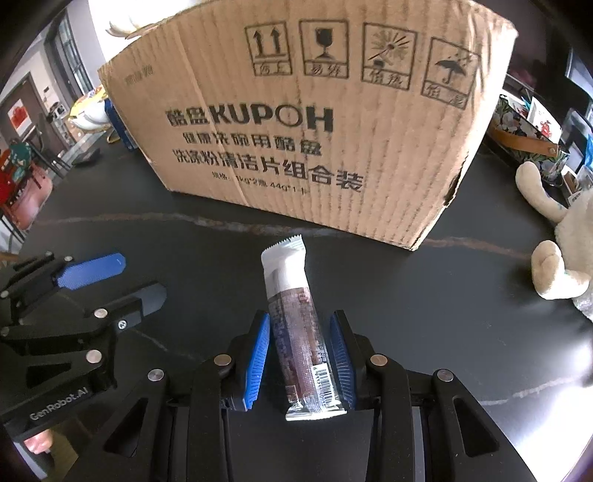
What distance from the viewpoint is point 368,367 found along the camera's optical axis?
74 mm

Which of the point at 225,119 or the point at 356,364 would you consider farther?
the point at 225,119

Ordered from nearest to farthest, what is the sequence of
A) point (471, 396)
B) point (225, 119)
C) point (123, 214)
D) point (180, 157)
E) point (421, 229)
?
1. point (471, 396)
2. point (225, 119)
3. point (421, 229)
4. point (180, 157)
5. point (123, 214)

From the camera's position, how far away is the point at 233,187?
157 mm

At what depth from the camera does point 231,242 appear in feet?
0.545

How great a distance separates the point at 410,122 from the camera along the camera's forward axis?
7.0cm

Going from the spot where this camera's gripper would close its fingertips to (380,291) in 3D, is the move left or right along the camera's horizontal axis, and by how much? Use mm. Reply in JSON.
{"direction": "right", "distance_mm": 50}

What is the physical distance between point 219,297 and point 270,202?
7.5 cm

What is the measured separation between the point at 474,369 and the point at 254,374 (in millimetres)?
139

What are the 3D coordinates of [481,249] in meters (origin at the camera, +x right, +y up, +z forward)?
(0.149, 0.005, 0.144)

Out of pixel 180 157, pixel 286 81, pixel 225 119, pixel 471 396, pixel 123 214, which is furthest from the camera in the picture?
pixel 123 214

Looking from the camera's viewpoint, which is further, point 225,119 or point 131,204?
point 131,204

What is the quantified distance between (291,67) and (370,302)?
0.434ft

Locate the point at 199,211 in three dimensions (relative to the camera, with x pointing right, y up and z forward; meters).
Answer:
(-0.089, 0.038, 0.185)

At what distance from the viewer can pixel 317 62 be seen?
0.201 feet

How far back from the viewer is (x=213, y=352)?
0.421 ft

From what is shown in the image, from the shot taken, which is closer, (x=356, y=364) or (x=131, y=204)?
(x=356, y=364)

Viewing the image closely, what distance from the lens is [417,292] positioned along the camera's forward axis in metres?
0.135

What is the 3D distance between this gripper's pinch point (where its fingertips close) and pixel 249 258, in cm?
5.8

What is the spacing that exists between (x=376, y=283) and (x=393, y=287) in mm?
12

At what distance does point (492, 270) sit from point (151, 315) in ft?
0.884

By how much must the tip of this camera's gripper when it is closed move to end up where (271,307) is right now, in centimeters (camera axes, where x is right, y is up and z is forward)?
(-1.7, 0.7, -0.4)

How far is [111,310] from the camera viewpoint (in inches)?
3.16

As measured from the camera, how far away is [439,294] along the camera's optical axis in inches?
5.22

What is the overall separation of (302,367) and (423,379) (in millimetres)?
56

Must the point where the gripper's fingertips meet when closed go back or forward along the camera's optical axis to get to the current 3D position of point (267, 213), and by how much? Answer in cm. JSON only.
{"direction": "forward", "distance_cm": 4.6}

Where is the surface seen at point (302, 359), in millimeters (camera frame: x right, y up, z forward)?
(1, -50, 103)
